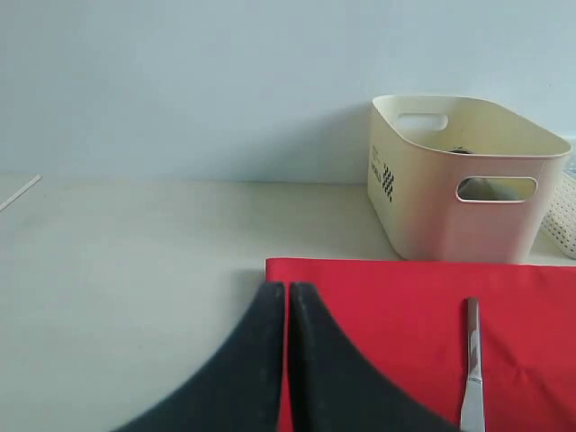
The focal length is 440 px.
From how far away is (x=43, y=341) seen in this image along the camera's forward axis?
39.4 cm

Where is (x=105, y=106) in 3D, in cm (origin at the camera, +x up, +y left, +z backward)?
(13.1, 26.4, -65.3)

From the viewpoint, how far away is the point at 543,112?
0.668 metres

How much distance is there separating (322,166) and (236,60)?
0.672ft

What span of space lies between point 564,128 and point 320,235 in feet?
1.395

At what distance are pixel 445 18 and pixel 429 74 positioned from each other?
7.5cm

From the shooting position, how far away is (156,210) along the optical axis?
2.017 feet

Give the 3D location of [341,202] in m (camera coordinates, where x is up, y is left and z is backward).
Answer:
(-0.010, -0.082, -0.656)

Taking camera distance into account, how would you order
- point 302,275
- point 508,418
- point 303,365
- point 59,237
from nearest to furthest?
1. point 303,365
2. point 508,418
3. point 302,275
4. point 59,237

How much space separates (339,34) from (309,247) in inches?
11.60

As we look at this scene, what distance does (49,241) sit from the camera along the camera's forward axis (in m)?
0.532

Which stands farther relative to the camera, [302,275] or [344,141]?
[344,141]

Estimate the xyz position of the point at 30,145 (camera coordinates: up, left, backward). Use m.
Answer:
(0.077, 0.387, -0.677)

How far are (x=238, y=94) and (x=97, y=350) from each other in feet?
1.294

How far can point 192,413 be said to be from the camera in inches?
2.41

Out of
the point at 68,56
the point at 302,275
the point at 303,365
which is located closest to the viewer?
the point at 303,365

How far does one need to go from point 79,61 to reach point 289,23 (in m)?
0.297

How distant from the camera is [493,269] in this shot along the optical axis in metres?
0.484

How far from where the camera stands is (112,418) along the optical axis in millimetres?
329

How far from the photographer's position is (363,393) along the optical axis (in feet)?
0.224

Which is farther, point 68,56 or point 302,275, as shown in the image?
point 68,56

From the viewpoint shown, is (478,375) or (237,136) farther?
(237,136)

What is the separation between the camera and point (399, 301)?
43.4cm
